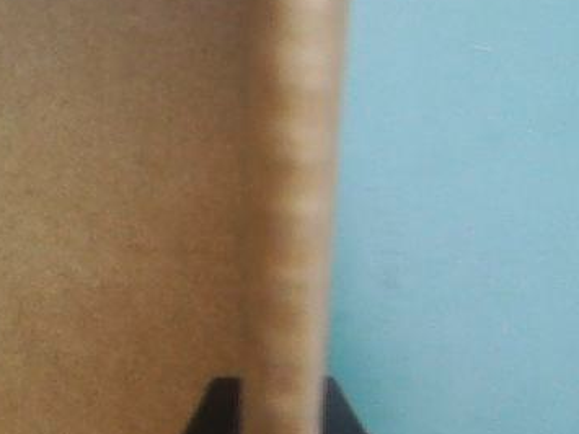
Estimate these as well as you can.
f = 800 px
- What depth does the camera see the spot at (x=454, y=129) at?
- It's 12.3 in away.
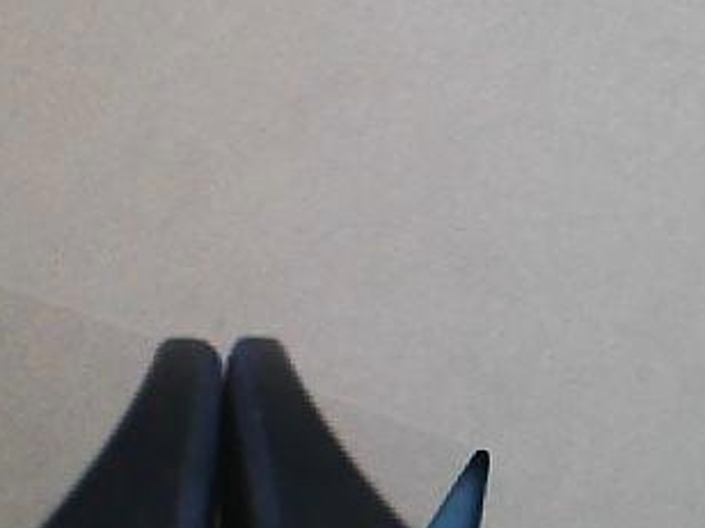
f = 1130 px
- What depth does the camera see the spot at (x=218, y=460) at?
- It's 3.9 in away.
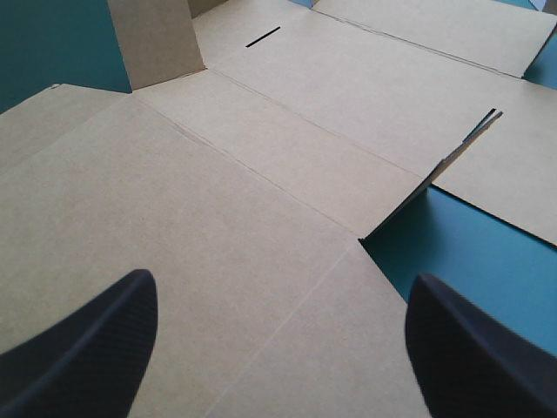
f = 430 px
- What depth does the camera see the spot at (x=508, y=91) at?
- It's 16.5 in away.
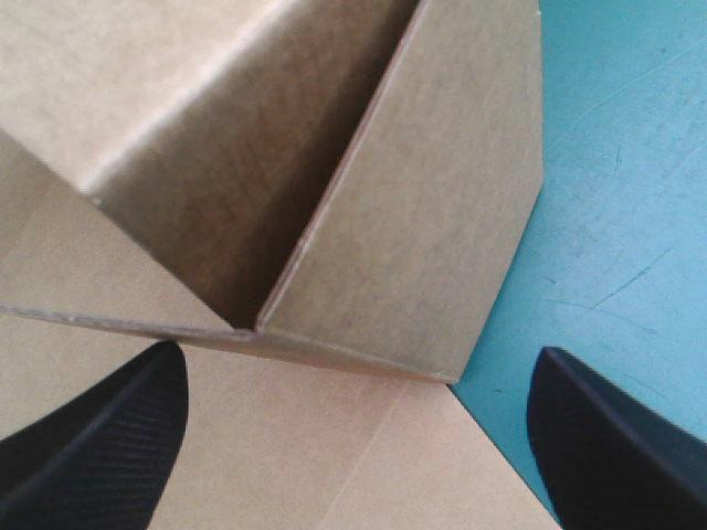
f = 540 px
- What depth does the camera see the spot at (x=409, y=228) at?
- It's 4.9 in away.
